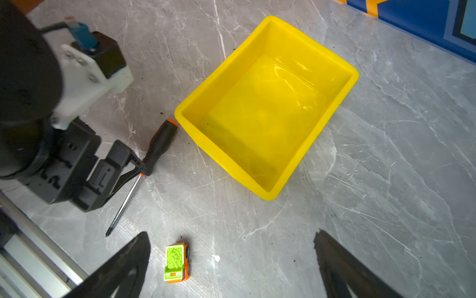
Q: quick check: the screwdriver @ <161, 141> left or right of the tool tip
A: Left
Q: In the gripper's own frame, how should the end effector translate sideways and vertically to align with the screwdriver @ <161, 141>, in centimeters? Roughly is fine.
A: Left 12 centimetres, down 3 centimetres
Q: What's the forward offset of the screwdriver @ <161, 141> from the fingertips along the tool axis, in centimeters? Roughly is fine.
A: Approx. 19 centimetres
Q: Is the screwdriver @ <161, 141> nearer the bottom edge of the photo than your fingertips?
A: No
